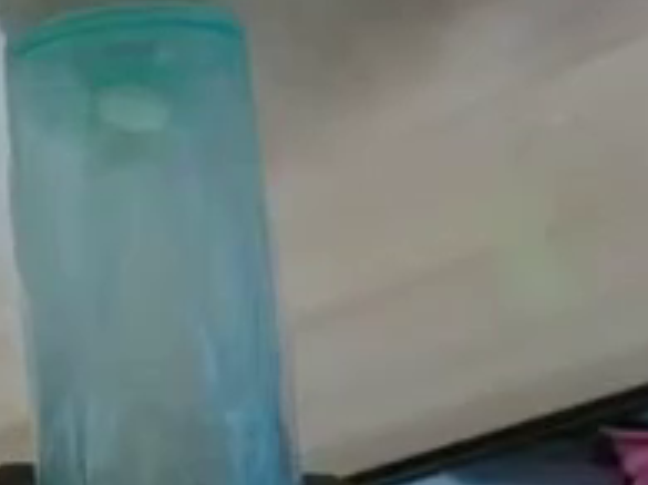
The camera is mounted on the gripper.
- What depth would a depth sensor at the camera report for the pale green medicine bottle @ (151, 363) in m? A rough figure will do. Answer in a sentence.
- I'd estimate 0.09m.
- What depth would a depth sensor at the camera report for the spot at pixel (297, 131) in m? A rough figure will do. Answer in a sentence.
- I'd estimate 0.13m.
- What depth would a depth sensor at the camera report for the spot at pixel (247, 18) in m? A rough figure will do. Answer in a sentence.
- I'd estimate 0.11m.
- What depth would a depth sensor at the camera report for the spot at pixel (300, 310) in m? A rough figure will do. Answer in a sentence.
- I'd estimate 0.19m.
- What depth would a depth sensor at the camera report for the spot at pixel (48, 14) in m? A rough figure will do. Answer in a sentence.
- I'd estimate 0.10m.
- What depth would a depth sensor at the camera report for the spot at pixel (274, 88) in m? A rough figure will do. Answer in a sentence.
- I'd estimate 0.12m.
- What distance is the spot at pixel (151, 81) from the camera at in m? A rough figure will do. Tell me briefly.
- Around 0.09m.
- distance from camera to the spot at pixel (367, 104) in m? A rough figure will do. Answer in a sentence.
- It's roughly 0.13m from the lens.
